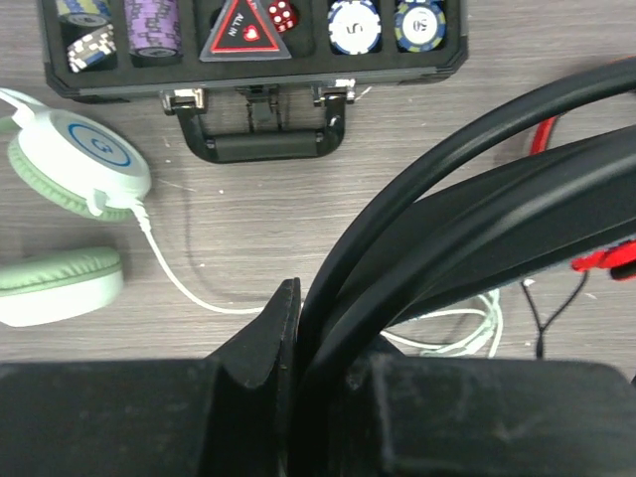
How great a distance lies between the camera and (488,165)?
1.316 feet

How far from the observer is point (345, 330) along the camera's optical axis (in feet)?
0.26

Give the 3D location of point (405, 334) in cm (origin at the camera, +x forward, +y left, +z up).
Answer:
(42.4, -8.7, -9.5)

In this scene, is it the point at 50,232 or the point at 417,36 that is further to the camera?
the point at 50,232

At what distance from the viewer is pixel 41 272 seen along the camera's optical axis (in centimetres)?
31.7

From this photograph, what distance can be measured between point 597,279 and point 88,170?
0.46 m

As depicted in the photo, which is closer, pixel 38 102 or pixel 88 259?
pixel 88 259

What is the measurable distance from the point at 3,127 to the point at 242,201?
0.22 meters

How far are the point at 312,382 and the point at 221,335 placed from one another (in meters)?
0.36

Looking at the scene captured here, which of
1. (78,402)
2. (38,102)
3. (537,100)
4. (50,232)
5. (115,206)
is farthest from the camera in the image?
(50,232)

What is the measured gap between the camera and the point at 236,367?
76mm

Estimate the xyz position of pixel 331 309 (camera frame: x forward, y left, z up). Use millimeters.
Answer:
(99, -3, -16)

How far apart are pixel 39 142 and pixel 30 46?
145 mm

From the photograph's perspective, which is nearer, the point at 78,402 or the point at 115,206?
the point at 78,402

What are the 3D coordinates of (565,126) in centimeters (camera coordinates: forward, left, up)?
(39.5, -23.0, 10.3)

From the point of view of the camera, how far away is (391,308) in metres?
0.08

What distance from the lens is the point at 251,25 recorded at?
1.094ft

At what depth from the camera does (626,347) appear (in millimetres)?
430

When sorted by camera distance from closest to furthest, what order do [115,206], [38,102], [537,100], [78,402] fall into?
[78,402] < [537,100] < [115,206] < [38,102]

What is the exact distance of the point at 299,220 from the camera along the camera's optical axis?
0.41 metres

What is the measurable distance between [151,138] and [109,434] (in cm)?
40.1

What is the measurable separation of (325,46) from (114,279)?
0.26 metres

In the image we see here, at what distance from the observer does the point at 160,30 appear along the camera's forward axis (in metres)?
0.32
